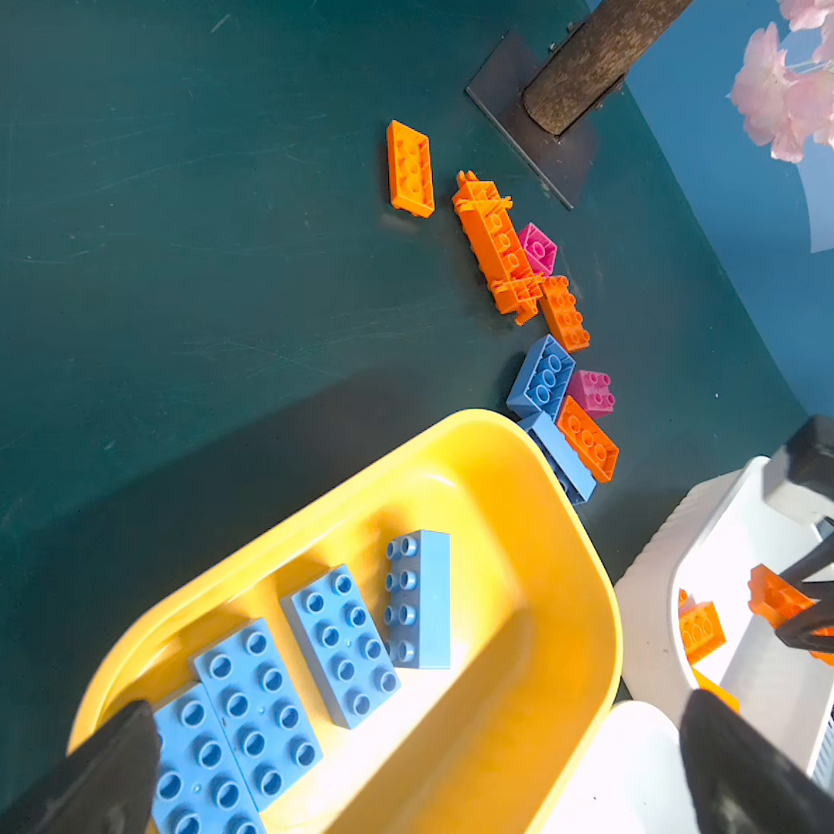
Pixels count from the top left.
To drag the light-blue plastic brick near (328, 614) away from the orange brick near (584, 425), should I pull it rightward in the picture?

no

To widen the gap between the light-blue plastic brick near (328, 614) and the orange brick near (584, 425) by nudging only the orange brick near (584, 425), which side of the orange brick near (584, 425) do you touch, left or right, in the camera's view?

left

